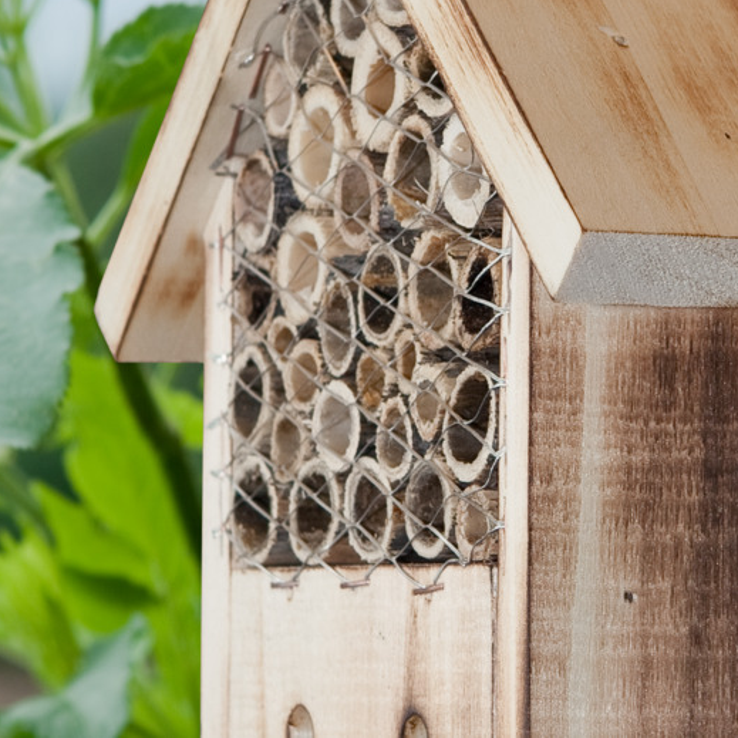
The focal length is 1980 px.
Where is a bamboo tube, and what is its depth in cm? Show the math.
Location: (378, 86)
Opposite edges: (374, 148), (381, 24)
Apparent span = √((381 − 374)² + (148 − 24)²) = 124 px
Real span ≈ 1.7 cm
Distance = focal length × real span / apparent span = 1980 × 1.7 / 124 = 27.1 cm
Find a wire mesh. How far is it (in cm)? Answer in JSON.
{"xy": [356, 286], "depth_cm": 28.0}
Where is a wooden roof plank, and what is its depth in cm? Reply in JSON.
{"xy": [202, 115], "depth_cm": 29.9}
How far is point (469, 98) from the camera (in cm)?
23.7
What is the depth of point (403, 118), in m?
0.268
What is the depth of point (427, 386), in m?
0.261
